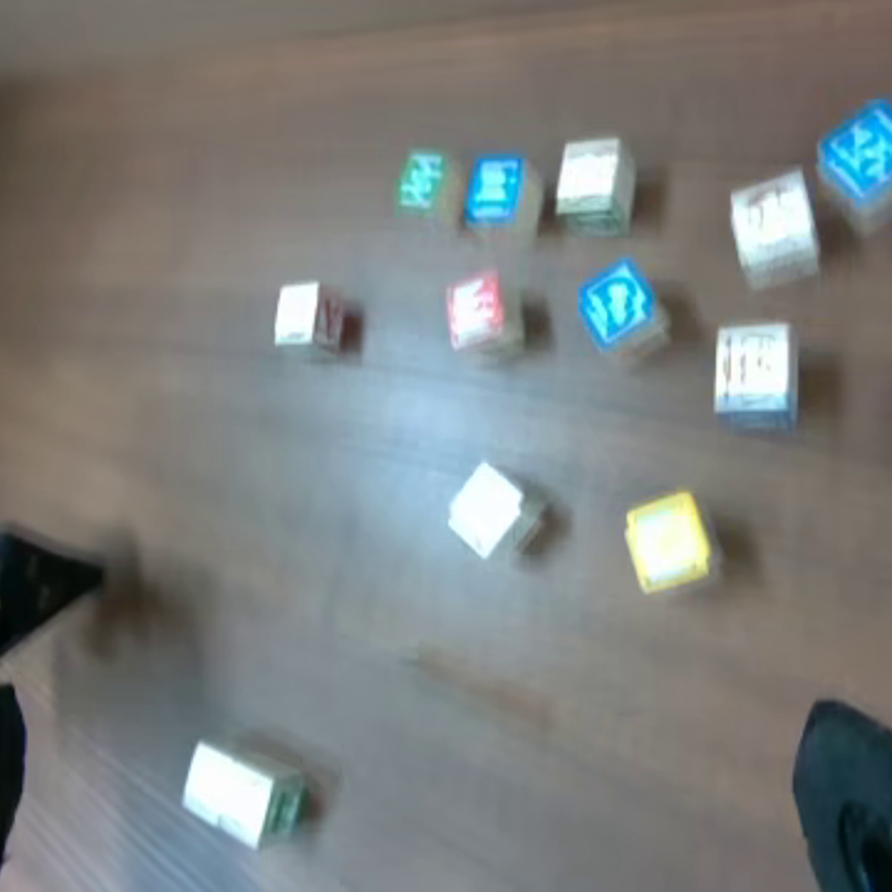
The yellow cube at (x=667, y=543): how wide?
1.3 in

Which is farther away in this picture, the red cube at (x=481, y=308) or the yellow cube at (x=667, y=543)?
The red cube

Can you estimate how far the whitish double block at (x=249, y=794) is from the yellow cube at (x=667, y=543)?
10.1 in

